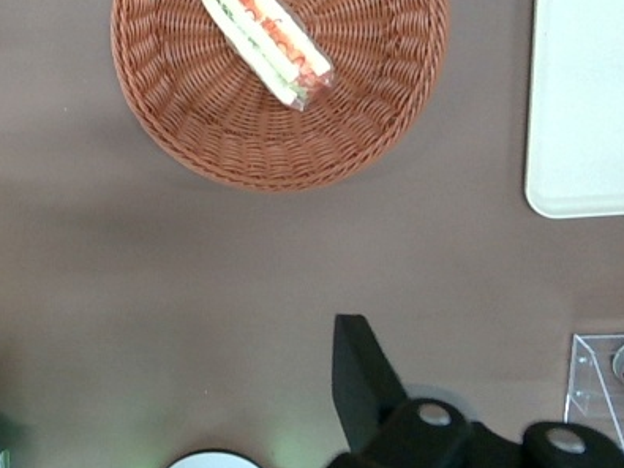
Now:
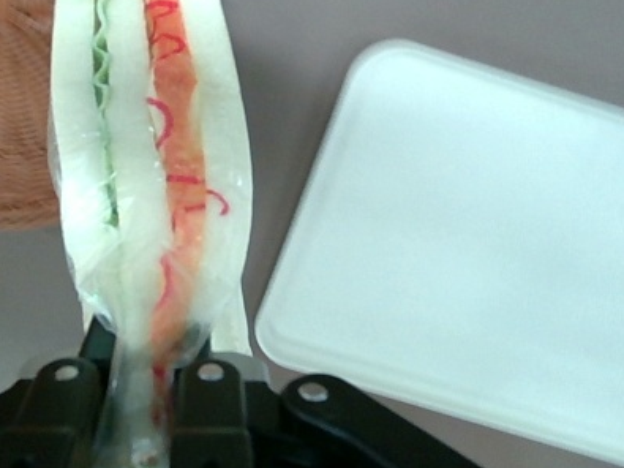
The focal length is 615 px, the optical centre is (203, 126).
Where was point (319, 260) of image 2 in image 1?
[557, 129]
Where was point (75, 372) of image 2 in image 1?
on the gripper
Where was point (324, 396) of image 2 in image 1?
on the gripper
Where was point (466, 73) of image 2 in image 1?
out of view
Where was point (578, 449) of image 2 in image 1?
out of view
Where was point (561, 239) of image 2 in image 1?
out of view
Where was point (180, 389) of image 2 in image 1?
on the gripper
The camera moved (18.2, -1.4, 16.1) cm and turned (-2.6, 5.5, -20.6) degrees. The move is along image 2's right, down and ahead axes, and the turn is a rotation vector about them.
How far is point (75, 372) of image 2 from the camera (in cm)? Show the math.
In image 1: it moves with the camera, so can't triangulate
Depth by eye ≈ 11.6 cm
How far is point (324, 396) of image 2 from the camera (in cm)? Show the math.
In image 1: it moves with the camera, so can't triangulate
Depth by eye ≈ 10.6 cm
